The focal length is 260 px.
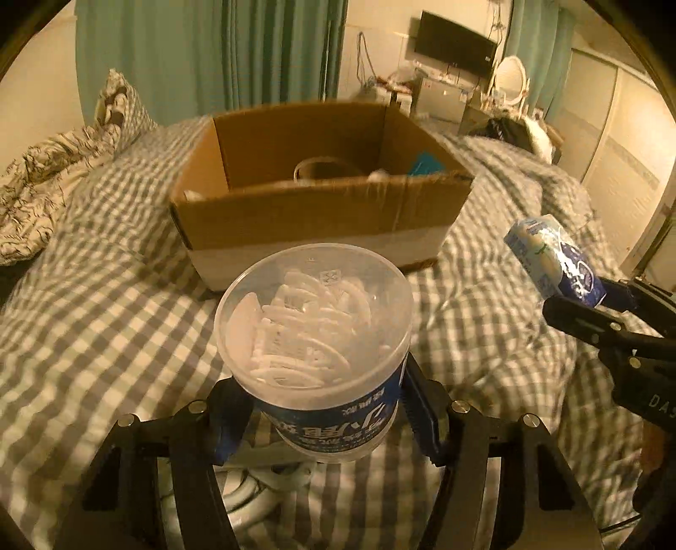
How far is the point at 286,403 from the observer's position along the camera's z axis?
0.210 ft

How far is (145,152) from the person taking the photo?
34.8 centimetres

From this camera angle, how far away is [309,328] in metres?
0.075

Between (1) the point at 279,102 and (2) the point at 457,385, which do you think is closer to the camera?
(2) the point at 457,385

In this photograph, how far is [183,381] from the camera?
141 millimetres

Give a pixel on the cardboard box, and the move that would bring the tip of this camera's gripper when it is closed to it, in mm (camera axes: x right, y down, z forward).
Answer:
[320,186], offset (-4, -93, 9)

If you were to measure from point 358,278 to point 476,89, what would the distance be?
8.265 feet

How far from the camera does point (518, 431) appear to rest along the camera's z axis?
0.058m

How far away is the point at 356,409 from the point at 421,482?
10.2 centimetres

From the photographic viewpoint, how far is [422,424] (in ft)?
0.248

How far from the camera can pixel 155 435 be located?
6.0cm

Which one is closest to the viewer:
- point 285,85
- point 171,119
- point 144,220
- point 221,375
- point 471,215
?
point 221,375

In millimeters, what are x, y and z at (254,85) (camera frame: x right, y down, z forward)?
(-585, -1640, 1552)

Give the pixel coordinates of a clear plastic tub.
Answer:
(314, 334)

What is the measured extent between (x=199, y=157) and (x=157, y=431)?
0.210 meters

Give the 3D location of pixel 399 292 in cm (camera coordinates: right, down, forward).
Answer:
(2.2, 0.1, 7.9)

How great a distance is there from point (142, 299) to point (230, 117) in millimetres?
215

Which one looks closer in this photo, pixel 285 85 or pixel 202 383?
pixel 202 383

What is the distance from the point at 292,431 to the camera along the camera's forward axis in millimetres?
79
